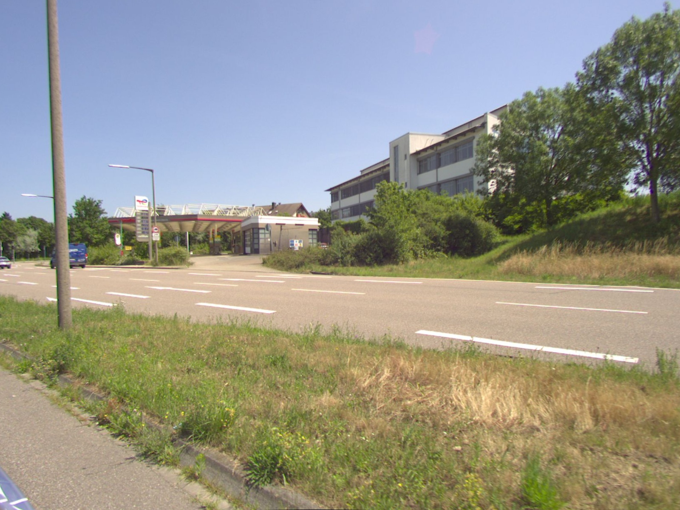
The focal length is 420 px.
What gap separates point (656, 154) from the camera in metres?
20.7

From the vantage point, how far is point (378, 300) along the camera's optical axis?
11.7m

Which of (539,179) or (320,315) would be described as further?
(539,179)

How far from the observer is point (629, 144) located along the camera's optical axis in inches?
805

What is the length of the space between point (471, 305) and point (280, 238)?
4252cm

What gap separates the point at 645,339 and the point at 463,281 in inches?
414

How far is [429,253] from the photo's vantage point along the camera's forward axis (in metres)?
28.9

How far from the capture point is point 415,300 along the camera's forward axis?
448 inches

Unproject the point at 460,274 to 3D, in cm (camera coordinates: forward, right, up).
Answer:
(1779, 496, -80)

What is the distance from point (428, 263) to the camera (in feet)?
84.0

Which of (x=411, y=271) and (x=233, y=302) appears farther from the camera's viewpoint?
(x=411, y=271)

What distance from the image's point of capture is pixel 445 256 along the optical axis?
2808 cm

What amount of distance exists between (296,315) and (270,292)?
17.7ft

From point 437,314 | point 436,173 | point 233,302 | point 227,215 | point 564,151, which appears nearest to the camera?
point 437,314

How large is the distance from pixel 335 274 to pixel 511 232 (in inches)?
847

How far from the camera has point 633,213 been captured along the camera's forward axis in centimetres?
2345

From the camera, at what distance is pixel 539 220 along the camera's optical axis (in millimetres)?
29516

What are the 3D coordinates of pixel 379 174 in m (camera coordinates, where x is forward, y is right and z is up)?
(72.71, 6.74, 13.29)

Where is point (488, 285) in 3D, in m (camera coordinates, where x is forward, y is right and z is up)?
(14.83, 5.11, -1.02)

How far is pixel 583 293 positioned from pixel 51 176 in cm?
1256

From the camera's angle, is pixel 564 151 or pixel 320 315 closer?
pixel 320 315

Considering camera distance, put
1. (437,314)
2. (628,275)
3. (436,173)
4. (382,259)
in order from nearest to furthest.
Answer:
(437,314), (628,275), (382,259), (436,173)

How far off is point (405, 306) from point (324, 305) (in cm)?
212
